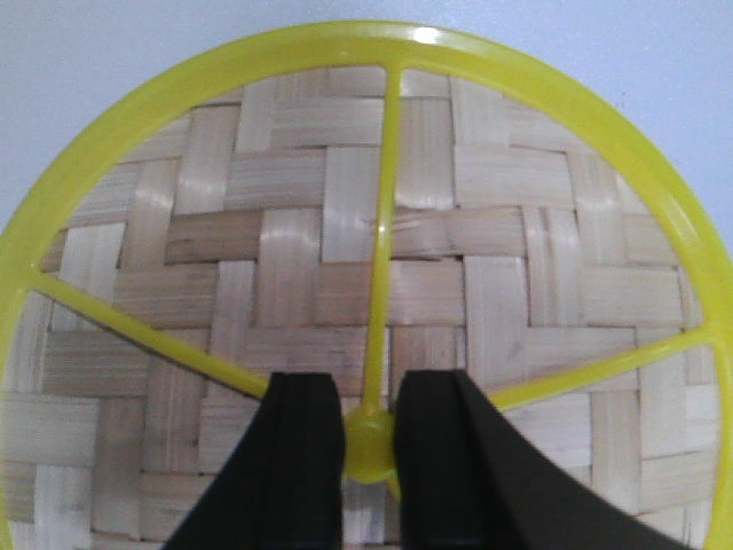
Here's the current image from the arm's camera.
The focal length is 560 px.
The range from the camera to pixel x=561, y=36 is 317mm.
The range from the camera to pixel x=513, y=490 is 75mm.
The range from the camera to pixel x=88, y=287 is 145mm.
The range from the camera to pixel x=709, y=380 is 149mm.
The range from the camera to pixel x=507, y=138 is 154mm.
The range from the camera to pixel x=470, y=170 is 148mm.
